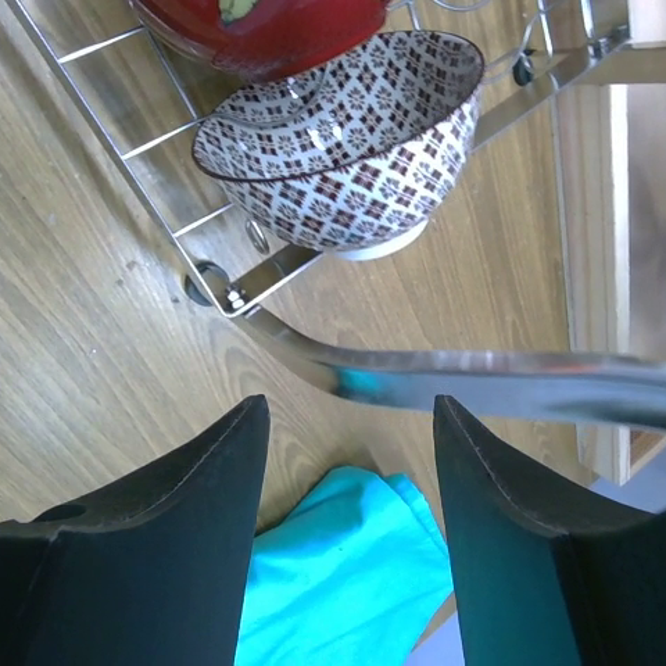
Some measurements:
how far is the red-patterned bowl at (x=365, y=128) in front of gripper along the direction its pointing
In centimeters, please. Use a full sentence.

Looking down the gripper's axis, the fingertips are behind the red-patterned bowl at (x=365, y=128) by 16.3 cm.

